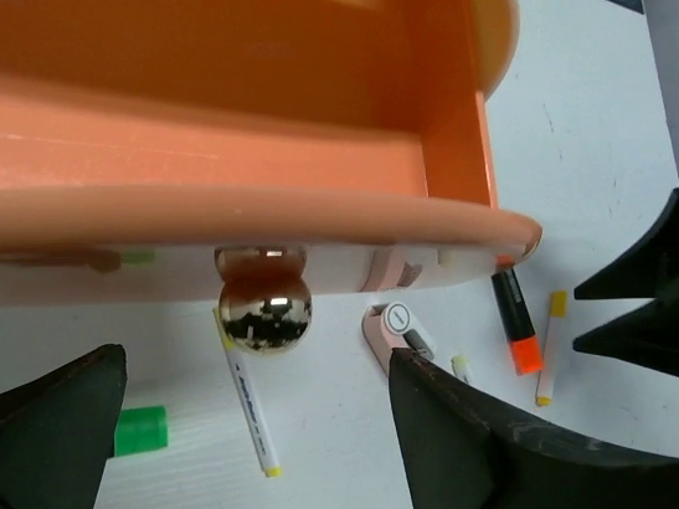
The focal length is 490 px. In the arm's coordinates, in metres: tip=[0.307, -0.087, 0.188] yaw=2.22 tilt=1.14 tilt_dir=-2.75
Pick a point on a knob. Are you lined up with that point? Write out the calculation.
Knob: pixel (265, 307)
Where the gripper would land, going straight down: (129, 375)
Error right in the picture ≈ -0.016 m (as if seen from straight overhead; perspective puts the point's pixel right of the landing spot)
Error up in the picture ≈ 0.008 m
Picture right, in the arm's axes = (cos(yaw), sin(yaw)) = (cos(2.22), sin(2.22)) = (-0.605, 0.797)
Picture up, in the arm's axes = (-sin(yaw), cos(yaw)) = (-0.797, -0.605)
Move = error right × picture right + error up × picture up = -0.016 × (-0.605, 0.797) + 0.008 × (-0.797, -0.605) = (0.003, -0.018) m
Goal = tip + move = (0.307, -0.087) + (0.003, -0.018) = (0.310, -0.105) m
Distance to move = √(0.003² + (-0.018)²) = 0.018 m
Lined up (within 0.02 m)? 0.018 < 0.02, so yes
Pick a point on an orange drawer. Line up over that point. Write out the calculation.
Orange drawer: pixel (195, 137)
Where the gripper would land, going straight down: (129, 375)
Error right in the picture ≈ -0.023 m (as if seen from straight overhead; perspective puts the point's pixel right of the landing spot)
Error up in the picture ≈ 0.066 m
Picture right, in the arm's axes = (cos(yaw), sin(yaw)) = (cos(2.22), sin(2.22)) = (-0.605, 0.797)
Picture up, in the arm's axes = (-sin(yaw), cos(yaw)) = (-0.797, -0.605)
Move = error right × picture right + error up × picture up = -0.023 × (-0.605, 0.797) + 0.066 × (-0.797, -0.605) = (-0.039, -0.058) m
Goal = tip + move = (0.307, -0.087) + (-0.039, -0.058) = (0.268, -0.145) m
Distance to move = √((-0.039)² + (-0.058)²) = 0.070 m
Lined up before moving (within 0.02 m)? 0.070 ≥ 0.02, so no
